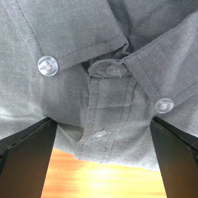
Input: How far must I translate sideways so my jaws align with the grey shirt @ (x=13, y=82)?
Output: left by 6.2 centimetres
